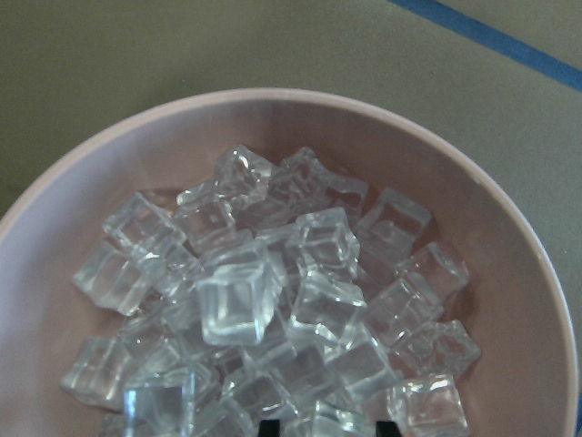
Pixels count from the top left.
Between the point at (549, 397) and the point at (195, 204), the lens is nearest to the point at (549, 397).
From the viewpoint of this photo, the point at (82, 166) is 128 mm away.
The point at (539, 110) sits 224 mm from the camera.
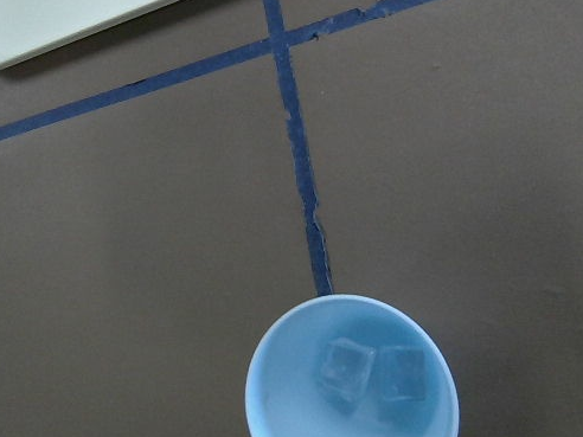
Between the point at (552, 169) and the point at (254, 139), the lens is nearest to the point at (552, 169).
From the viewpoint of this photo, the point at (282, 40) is 313 mm away.
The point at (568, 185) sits 263 mm from the camera.
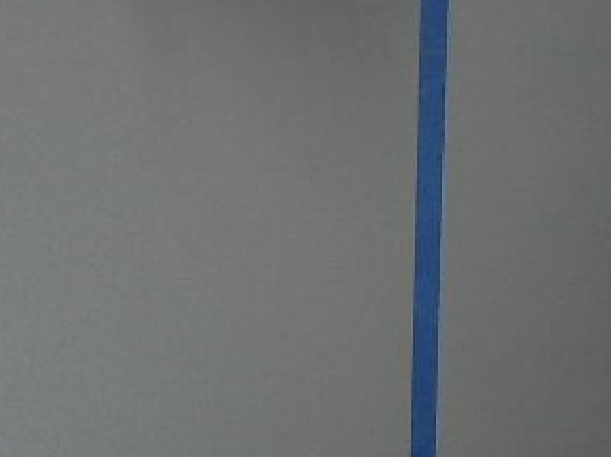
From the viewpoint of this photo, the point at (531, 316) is 369 mm away.
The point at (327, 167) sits 356 mm from the camera.
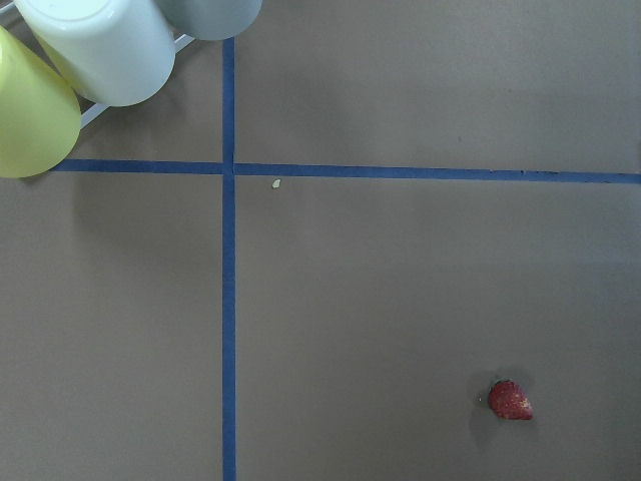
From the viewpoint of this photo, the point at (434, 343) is 395 mm away.
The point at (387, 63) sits 414 mm from the camera.
